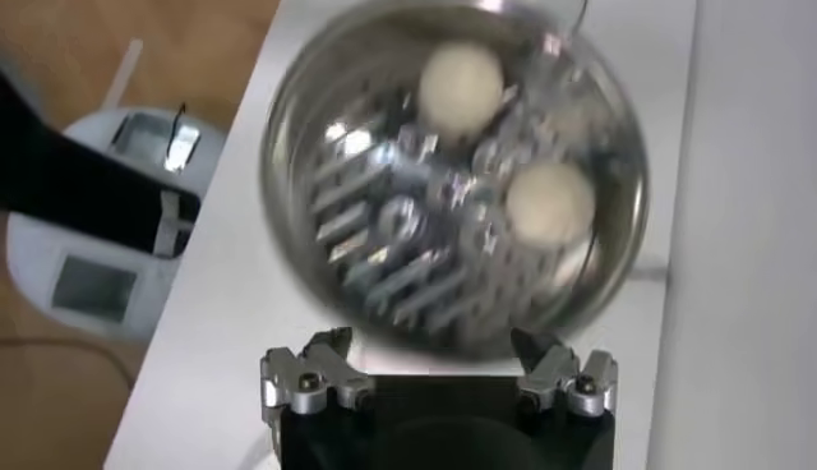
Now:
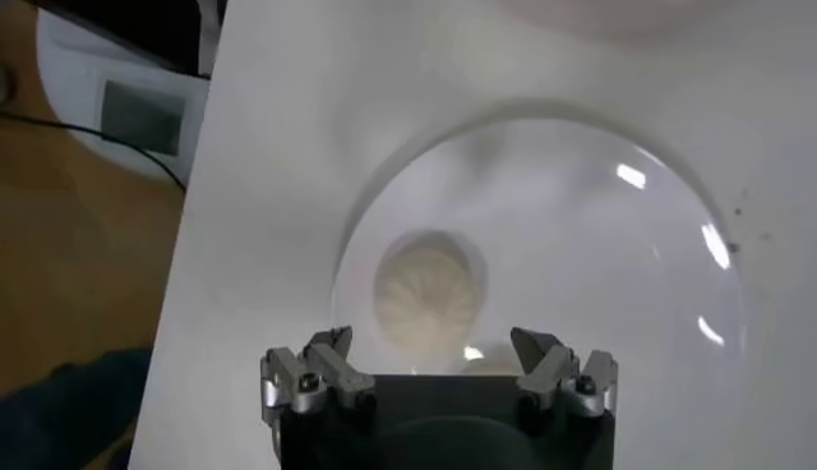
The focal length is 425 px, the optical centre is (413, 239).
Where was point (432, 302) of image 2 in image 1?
out of view
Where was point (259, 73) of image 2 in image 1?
[179, 362]
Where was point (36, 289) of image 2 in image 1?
out of view
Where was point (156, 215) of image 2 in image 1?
[94, 361]
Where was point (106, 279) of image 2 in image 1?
[27, 427]
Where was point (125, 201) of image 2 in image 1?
[65, 347]
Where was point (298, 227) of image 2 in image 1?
out of view
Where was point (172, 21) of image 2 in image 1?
[135, 218]
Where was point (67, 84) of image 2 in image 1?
[29, 256]
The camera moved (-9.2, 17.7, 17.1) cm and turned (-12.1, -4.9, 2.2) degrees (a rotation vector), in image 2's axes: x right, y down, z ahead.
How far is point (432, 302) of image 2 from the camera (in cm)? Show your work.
Same point in image 1: out of view, so can't triangulate
Depth by eye: about 33.6 cm
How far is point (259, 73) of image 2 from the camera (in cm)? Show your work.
Same point in image 1: (179, 362)
Lens distortion: small
With the camera's turn undone = (179, 362) rotated by (12.1, 4.9, -2.2) degrees = (235, 273)
Shift in y = 273 - 73 = 200 px
Pixels from centre = 273 - 239 = 34 px
Depth = (focal length * move down - pixels from centre * move ahead) / shift = (425 * 17.7 - 34 * 17.1) / 200 = (7522.5 - 581.4) / 200 = 6941.1 / 200 = 34.7 cm
